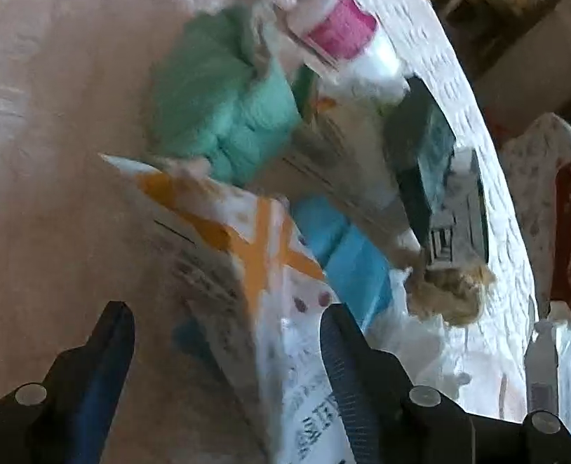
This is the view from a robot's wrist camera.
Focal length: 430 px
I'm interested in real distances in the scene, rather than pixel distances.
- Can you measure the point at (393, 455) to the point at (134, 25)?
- Approximately 219 millimetres.
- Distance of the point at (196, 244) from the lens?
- Its depth is about 114 millimetres.
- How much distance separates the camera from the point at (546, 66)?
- The depth is 1432 millimetres.
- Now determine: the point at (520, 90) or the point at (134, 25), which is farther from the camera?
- I think the point at (520, 90).
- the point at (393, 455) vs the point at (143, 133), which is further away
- The point at (143, 133) lies farther out.
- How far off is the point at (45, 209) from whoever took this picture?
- I'd estimate 137 millimetres.
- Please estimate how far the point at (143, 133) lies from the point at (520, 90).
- roughly 1764 millimetres
